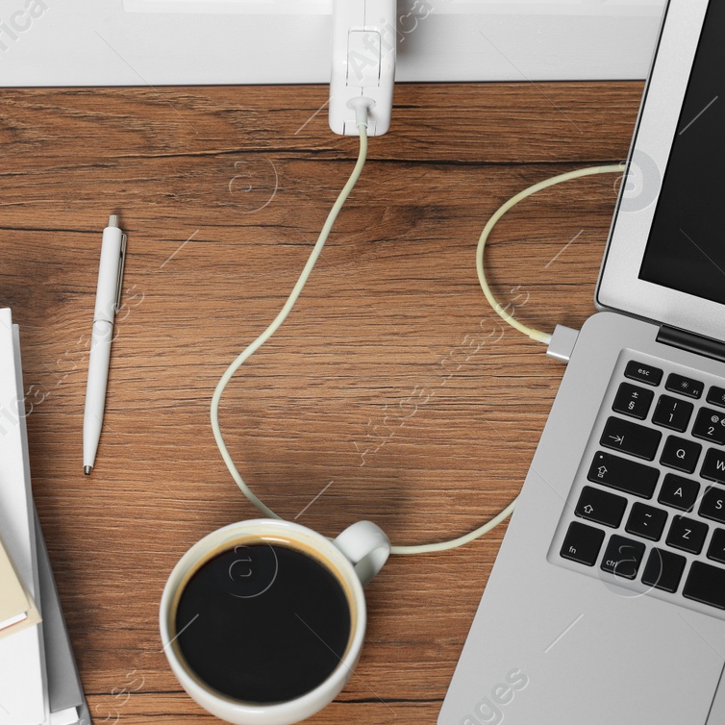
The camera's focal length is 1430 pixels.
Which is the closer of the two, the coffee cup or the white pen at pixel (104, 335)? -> the coffee cup
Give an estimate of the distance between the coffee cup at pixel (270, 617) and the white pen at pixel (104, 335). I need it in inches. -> about 7.4 in
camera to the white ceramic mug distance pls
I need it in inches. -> about 25.0 in
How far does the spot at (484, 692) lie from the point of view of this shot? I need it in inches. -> about 25.3 in
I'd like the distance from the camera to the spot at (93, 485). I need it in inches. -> about 27.3 in
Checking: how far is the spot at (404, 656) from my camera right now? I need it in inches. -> about 26.2 in
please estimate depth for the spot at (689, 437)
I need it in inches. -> about 27.2 in
